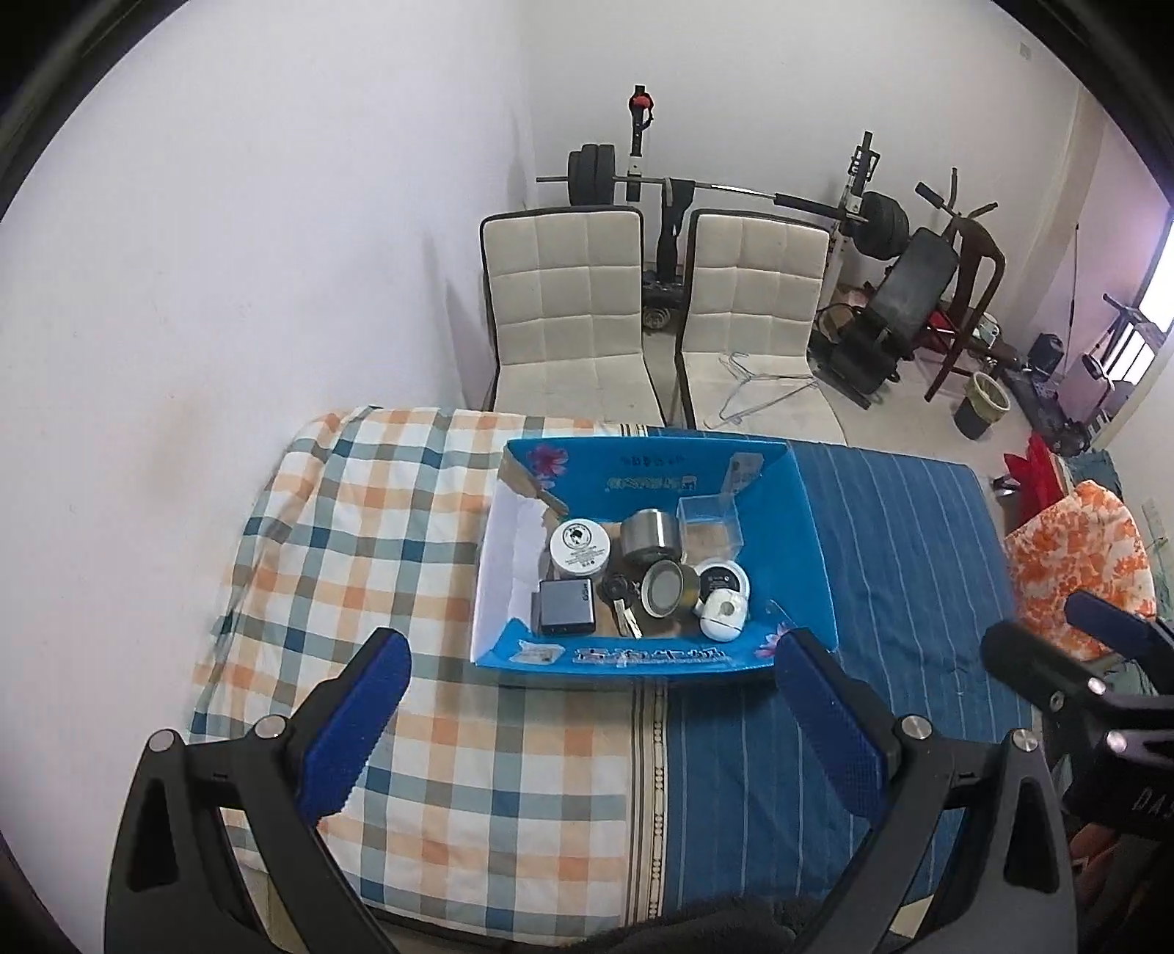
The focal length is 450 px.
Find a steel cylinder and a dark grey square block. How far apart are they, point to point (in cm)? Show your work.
Steel cylinder: at (648, 533), depth ≈ 47.7 cm
Dark grey square block: at (566, 606), depth ≈ 46.0 cm
Offset in the image plane ≈ 11.5 cm
Depth offset = 47.7 - 46.0 = 1.7 cm
Straight-line distance = sqrt(offset in the image plane^2 + depth offset^2) = sqrt(11.5^2 + 1.7^2) = 11.6 cm
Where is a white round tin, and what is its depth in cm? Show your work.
Position in the image: (580, 547)
Edge pixels: (549, 548), (610, 548)
Apparent size = 610 - 549 = 61 px
True size ≈ 6.5 cm
Depth = focal length * true size / apparent size = 450 * 6.5 / 61 = 48.0 cm
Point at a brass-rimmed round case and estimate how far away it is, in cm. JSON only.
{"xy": [666, 589], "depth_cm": 46.7}
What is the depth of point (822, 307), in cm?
186.7
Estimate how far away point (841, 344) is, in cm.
161.3
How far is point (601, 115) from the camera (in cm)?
145.3
